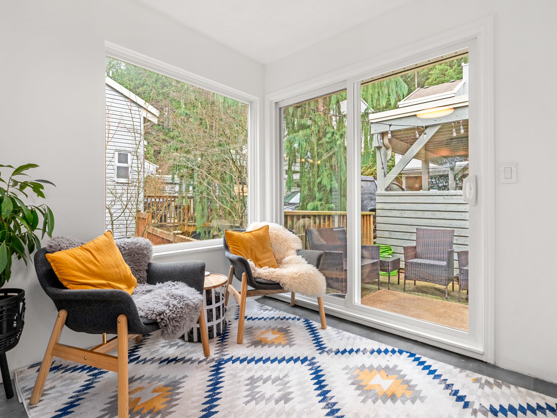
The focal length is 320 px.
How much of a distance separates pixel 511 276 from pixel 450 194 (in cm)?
63

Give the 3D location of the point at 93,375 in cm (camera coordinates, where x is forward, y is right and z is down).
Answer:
(182, -108, 97)

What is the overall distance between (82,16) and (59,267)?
1.67m

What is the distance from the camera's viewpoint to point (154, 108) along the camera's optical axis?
8.69 feet

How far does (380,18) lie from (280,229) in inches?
75.4

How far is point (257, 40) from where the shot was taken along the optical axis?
9.68 feet

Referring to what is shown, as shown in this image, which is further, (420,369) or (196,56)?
(196,56)

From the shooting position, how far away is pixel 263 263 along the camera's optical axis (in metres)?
2.74

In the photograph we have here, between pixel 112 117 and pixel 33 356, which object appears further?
pixel 112 117

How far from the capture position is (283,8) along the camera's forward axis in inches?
97.7

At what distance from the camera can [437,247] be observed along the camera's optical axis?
2.37 m

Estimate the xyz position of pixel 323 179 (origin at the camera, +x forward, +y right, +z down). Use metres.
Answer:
(3.05, 0.42, -0.28)

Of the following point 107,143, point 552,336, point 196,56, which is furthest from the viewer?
point 196,56

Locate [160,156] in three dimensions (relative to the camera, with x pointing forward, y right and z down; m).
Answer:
(2.69, -1.01, -0.45)

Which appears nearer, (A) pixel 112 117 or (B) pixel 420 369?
(B) pixel 420 369

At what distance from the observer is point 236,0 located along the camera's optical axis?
238cm

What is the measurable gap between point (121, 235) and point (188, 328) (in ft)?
3.62

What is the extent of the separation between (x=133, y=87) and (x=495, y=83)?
2.58 meters

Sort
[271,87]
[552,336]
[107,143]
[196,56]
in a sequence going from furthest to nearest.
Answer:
1. [271,87]
2. [196,56]
3. [107,143]
4. [552,336]

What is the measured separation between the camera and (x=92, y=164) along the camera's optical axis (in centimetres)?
216

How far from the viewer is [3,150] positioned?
5.86ft

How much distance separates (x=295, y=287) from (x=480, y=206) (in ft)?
4.43

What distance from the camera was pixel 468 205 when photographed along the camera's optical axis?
2194 millimetres
